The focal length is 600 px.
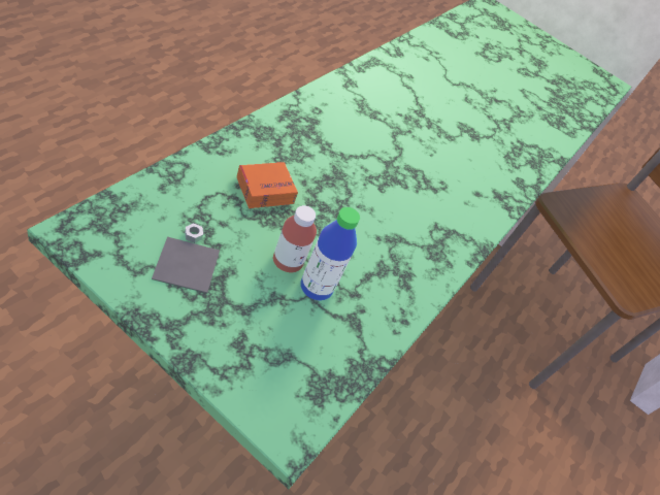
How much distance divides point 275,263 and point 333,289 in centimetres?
10.3

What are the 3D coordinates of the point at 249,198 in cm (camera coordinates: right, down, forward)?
(-13.6, -8.2, 100.9)

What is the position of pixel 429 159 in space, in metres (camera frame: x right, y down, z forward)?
(0.206, -0.183, 1.245)

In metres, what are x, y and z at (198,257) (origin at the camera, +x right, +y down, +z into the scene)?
(-0.202, 0.015, 0.923)

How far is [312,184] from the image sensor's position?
1.100 m

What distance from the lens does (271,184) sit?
1026mm

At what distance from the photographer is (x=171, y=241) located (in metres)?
0.927

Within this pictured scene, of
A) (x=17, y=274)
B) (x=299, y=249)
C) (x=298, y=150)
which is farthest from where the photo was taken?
(x=17, y=274)

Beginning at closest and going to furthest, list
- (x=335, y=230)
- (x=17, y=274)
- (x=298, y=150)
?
(x=335, y=230), (x=298, y=150), (x=17, y=274)

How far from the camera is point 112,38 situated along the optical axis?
240.2cm

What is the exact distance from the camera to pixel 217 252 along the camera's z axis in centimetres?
93.9

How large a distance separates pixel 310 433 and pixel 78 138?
1593 millimetres

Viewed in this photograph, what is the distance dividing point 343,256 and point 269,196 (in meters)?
0.220

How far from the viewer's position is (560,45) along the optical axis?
1760mm

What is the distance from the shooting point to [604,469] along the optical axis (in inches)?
70.44

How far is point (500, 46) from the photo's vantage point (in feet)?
5.410

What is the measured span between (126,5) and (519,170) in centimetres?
199.2

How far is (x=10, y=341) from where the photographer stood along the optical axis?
1.528 metres

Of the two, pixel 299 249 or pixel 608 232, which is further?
pixel 608 232

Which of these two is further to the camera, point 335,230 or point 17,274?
point 17,274

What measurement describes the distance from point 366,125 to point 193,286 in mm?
558

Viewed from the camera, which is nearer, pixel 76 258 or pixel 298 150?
pixel 76 258

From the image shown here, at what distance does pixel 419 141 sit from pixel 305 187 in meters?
0.317
